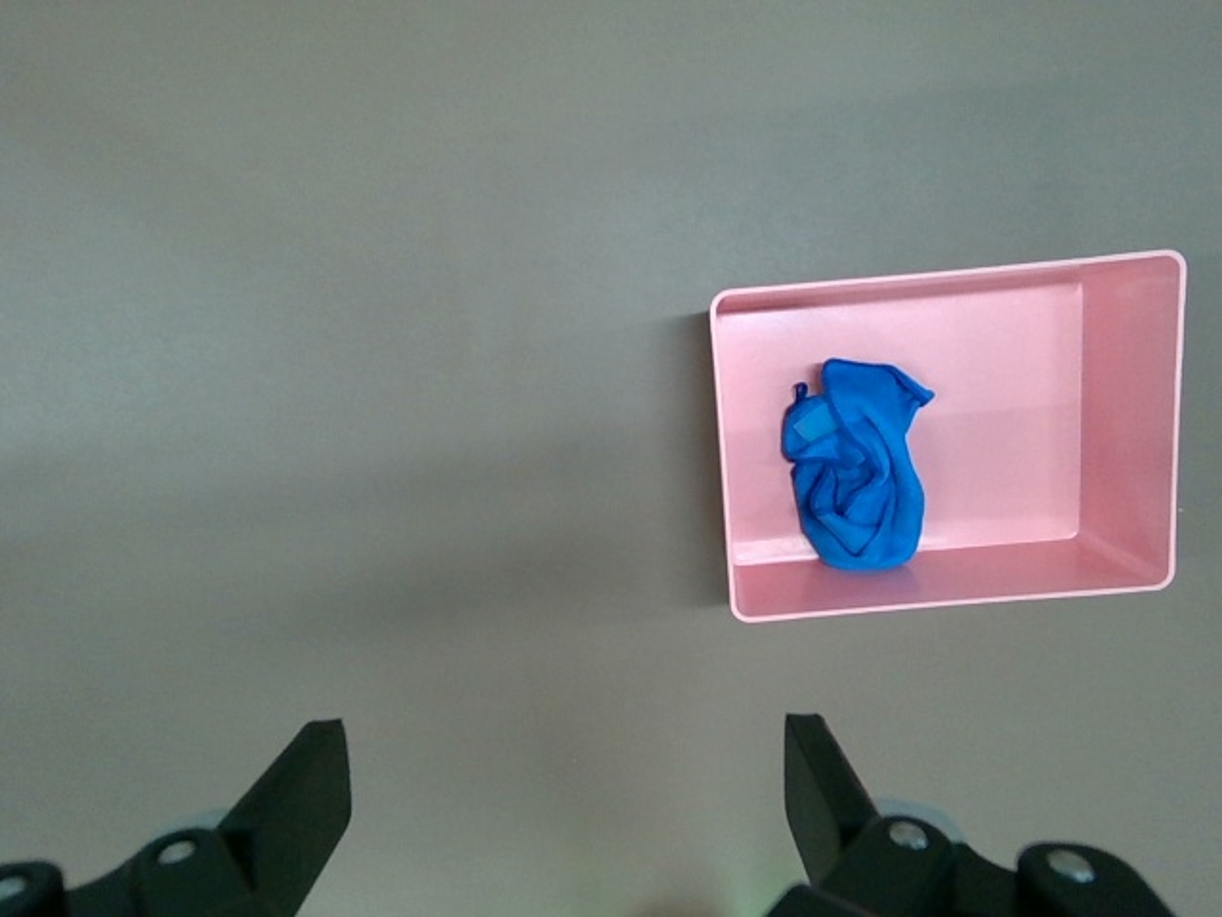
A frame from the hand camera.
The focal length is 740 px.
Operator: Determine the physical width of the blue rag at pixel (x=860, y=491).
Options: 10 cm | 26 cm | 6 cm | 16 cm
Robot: 10 cm
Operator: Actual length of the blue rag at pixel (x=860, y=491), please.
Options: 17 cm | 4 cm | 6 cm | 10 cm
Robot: 17 cm
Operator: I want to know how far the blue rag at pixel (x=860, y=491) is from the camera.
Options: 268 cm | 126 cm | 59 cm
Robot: 59 cm
